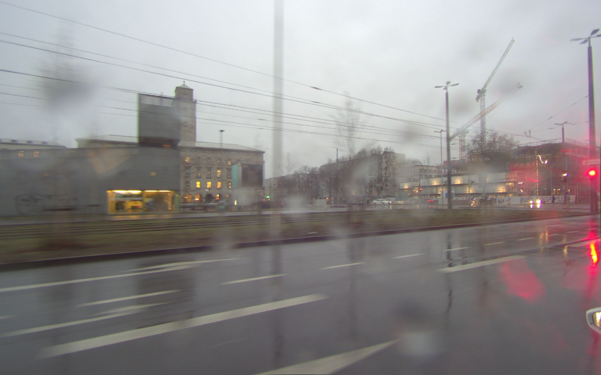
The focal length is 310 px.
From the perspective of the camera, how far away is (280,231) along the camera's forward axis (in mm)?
11818

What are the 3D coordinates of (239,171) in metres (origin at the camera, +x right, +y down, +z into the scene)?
(-12.99, -3.58, 63.09)

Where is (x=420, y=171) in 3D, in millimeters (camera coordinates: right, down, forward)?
(12889, -1894, 33704)

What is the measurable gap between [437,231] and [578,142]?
22978 millimetres

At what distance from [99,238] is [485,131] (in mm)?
20317

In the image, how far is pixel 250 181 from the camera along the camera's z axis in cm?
5857

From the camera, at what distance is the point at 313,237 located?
10.0 meters

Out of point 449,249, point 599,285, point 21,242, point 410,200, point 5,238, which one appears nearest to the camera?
point 449,249

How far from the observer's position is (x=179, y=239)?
9.71 m

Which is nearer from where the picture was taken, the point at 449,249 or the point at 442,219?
the point at 449,249

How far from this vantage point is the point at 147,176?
36.1 m

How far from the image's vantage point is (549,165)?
27.7 meters

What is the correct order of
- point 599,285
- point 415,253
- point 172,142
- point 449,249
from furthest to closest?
point 172,142, point 599,285, point 449,249, point 415,253

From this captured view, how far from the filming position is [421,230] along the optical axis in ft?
41.7

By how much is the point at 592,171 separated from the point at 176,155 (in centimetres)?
4144

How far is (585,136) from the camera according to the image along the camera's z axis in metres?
26.0

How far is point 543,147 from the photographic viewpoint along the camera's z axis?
27.8 meters

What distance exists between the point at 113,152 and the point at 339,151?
31124 millimetres

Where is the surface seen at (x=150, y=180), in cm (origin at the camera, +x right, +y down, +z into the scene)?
(-1791, -102, 3612)

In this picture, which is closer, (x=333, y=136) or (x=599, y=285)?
(x=333, y=136)

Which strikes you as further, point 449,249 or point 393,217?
point 393,217

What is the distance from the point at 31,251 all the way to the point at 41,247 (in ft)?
0.73

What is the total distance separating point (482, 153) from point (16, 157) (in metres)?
41.1
